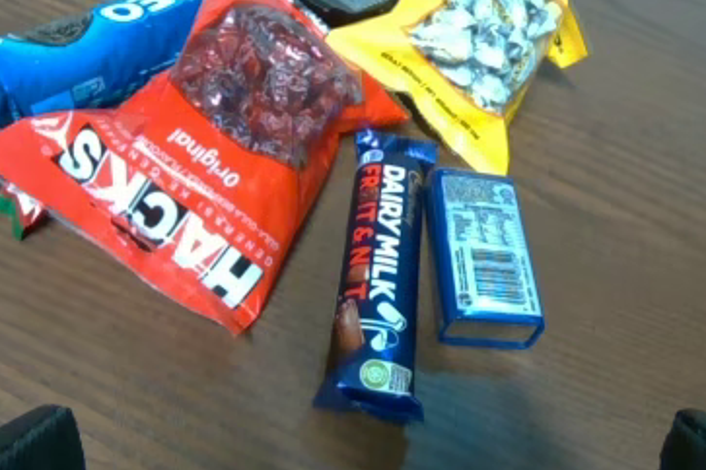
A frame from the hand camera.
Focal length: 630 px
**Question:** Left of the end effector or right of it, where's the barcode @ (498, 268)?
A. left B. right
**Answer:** B

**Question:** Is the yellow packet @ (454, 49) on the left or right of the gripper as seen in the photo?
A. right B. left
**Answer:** A

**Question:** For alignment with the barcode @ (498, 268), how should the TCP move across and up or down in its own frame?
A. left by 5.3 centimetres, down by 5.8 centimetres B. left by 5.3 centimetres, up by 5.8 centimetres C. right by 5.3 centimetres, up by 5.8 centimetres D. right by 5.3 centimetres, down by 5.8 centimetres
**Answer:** D

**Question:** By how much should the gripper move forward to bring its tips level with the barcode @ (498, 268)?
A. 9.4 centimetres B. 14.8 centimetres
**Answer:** B

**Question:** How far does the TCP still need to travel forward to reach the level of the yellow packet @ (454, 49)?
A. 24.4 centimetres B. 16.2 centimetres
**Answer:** A

